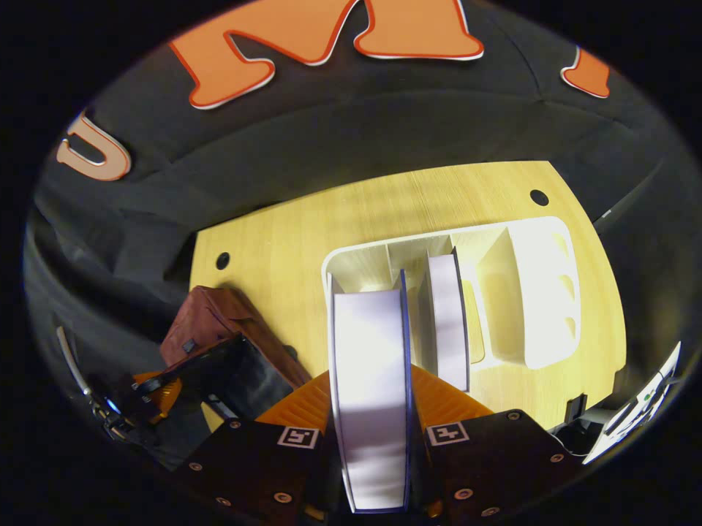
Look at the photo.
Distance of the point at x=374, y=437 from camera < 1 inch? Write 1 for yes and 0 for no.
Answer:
0
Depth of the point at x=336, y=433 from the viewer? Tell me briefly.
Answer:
The camera is 3.0 inches from the point at x=336, y=433.
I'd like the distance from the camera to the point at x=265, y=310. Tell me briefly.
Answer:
Depth: 19.7 inches.
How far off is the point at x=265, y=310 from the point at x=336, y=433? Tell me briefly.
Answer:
Close to 18.3 inches.
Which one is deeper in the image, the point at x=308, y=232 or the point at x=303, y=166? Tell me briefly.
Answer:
Looks like the point at x=308, y=232.
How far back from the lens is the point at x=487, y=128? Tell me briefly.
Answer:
11.7 inches.
